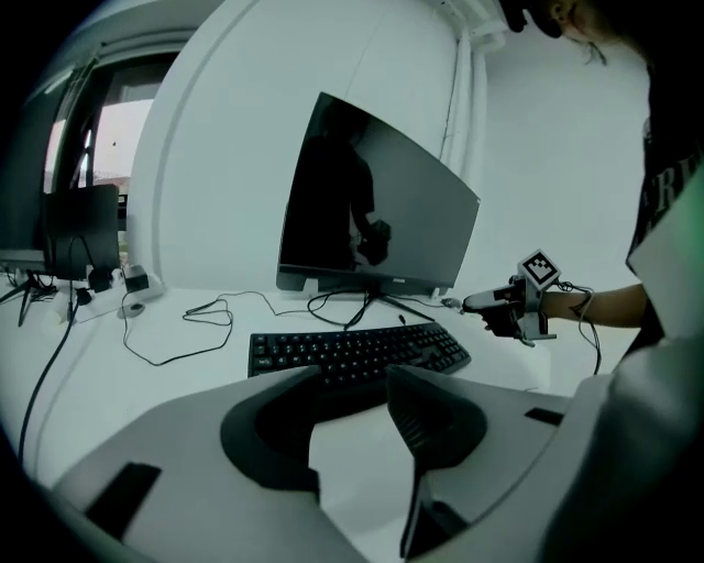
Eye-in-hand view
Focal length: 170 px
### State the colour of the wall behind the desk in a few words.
White

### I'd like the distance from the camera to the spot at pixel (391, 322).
Somewhere near 44.2 centimeters.

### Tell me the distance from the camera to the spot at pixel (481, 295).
26.9 centimeters or so.

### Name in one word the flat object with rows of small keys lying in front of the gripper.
Keyboard

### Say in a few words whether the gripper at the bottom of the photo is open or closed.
It is open

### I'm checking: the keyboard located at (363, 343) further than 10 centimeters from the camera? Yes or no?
yes

